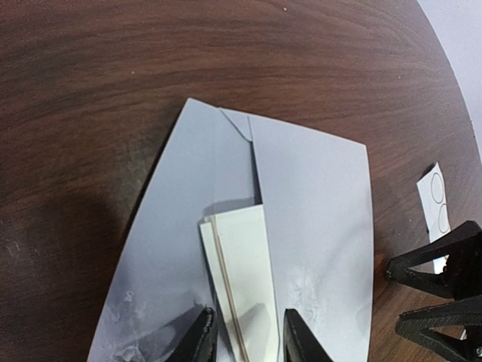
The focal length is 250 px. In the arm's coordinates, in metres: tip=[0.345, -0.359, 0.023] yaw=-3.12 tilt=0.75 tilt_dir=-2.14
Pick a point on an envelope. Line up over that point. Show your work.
Envelope: pixel (228, 160)
Going straight down, the gripper lands at: (238, 313)
Offset right in the picture: about -0.006 m
Offset up in the picture: about 0.069 m
Picture right, in the arm's axes = (cos(yaw), sin(yaw)) = (cos(-3.12), sin(-3.12)) = (-1.000, -0.022)
Picture up, in the arm's axes = (-sin(yaw), cos(yaw)) = (0.022, -1.000)
Move = offset right * picture right + offset up * picture up = -0.006 * (-1.000, -0.022) + 0.069 * (0.022, -1.000) = (0.008, -0.069) m
Target = tip + move = (0.345, -0.359) + (0.008, -0.069) = (0.353, -0.428) m
Length of the move = sqrt(0.008^2 + (-0.069)^2) = 0.069 m
Lined up before moving (within 0.02 m)? 0.069 >= 0.02, so no
